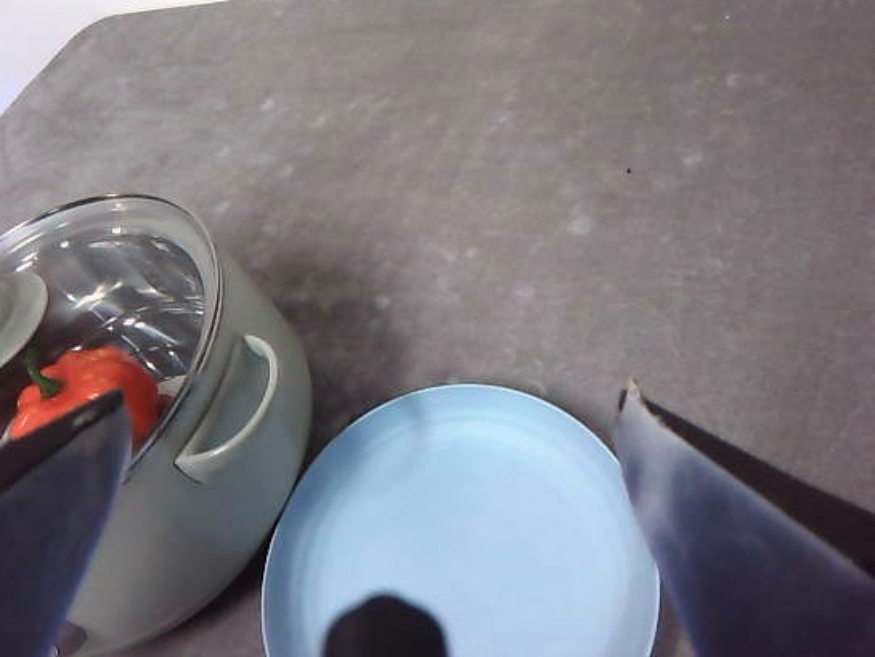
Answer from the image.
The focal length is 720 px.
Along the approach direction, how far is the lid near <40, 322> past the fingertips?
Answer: About 8.0 inches.
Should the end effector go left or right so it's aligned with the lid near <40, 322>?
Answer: Left.
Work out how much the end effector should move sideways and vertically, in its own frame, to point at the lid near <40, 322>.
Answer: Left: 6.3 inches, down: 3.1 inches.
